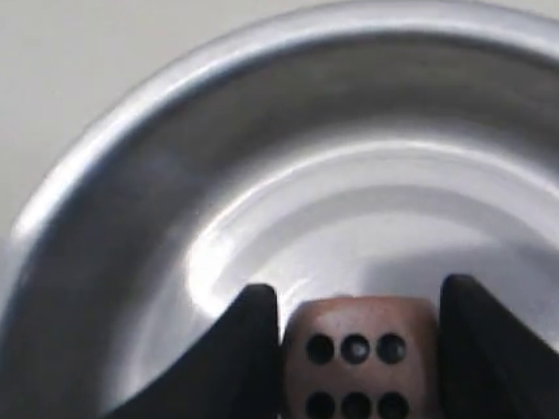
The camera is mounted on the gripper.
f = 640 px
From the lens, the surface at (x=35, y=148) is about 20.4 cm away.
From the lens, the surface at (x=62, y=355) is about 15.9 cm away.
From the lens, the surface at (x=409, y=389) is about 10.9 cm away.
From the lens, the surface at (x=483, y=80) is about 14.0 cm away.
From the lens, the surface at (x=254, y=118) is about 15.7 cm away.
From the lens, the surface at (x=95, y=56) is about 20.4 cm away.
